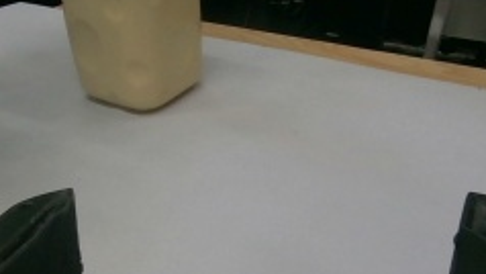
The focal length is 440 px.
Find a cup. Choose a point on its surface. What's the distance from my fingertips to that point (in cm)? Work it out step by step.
Where the fingertips would meet: pixel (254, 223), depth ~ 11.2 cm
Cup: pixel (135, 27), depth ~ 29.8 cm
Ahead = object depth - fingertip depth = 29.8 - 11.2 = 18.6 cm
Right of the fingertips ~ -6.5 cm
Down from the fingertips ~ -11.8 cm
Total distance = sqrt(ahead**2 + right**2 + down**2) = sqrt(18.6**2 + (-6.5)**2 + (-11.8)**2) = 23.0 cm
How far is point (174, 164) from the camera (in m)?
0.287
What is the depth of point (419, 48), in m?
1.609
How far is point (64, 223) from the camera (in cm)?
8.6
